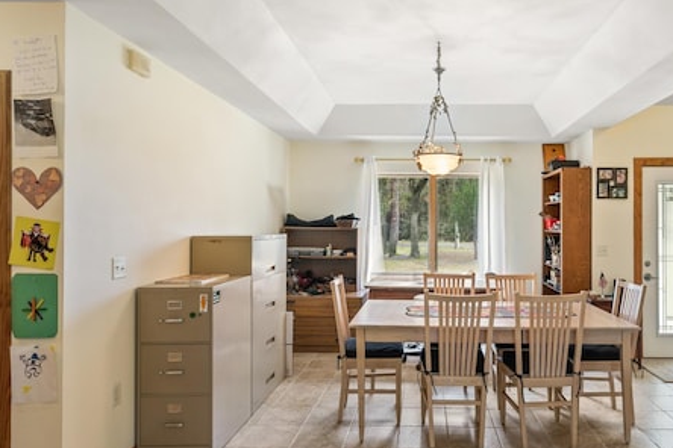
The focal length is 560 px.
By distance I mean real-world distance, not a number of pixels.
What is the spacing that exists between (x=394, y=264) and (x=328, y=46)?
330cm

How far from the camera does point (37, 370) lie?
2743 millimetres

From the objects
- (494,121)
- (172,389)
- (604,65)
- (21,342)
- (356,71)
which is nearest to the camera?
(21,342)

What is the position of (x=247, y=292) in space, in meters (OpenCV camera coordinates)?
(-0.64, 0.50, 4.11)

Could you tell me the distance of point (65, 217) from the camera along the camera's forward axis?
275cm

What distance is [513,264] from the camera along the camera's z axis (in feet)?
22.2

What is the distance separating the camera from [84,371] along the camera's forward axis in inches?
114

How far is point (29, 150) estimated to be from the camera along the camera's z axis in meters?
2.76

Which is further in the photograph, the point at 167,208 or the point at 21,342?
the point at 167,208

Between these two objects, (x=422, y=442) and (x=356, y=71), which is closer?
(x=422, y=442)

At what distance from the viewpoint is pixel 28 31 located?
275 centimetres

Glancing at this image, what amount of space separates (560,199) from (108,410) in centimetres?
476

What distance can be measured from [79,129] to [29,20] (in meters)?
0.54

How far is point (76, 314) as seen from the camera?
2.83 m

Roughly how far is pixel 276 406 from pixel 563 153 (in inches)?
178

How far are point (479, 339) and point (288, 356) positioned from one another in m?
2.22

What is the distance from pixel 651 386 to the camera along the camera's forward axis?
470 centimetres

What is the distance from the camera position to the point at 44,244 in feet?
8.97

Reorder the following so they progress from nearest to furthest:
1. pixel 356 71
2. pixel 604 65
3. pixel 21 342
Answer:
pixel 21 342 → pixel 604 65 → pixel 356 71

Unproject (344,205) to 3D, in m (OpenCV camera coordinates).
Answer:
(0.11, -0.24, 7.00)

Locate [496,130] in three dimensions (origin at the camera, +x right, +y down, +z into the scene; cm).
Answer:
(180, -105, 619)

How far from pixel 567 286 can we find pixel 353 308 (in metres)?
2.27

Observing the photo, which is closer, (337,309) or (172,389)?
(172,389)
